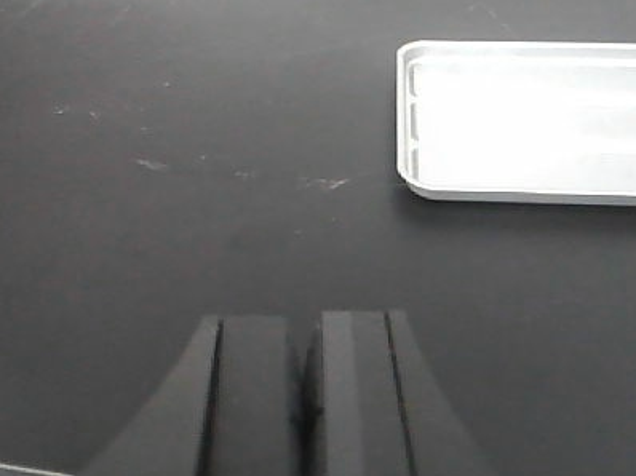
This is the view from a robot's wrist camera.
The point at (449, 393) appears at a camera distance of 30.5 centimetres.
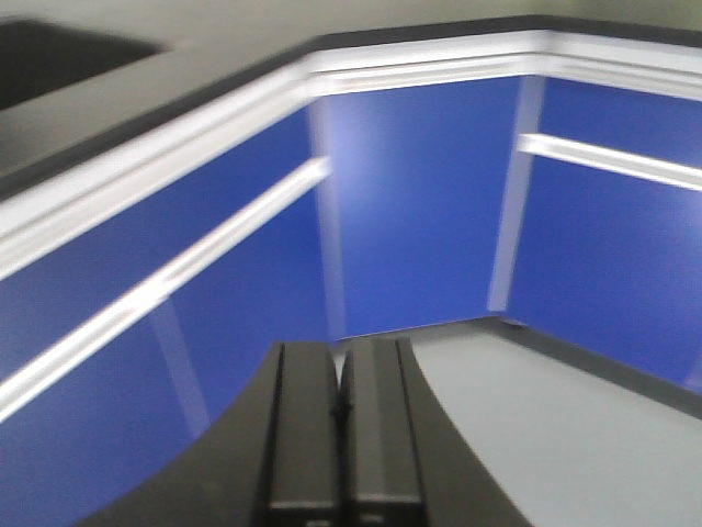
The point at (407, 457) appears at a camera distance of 8.0 centimetres.
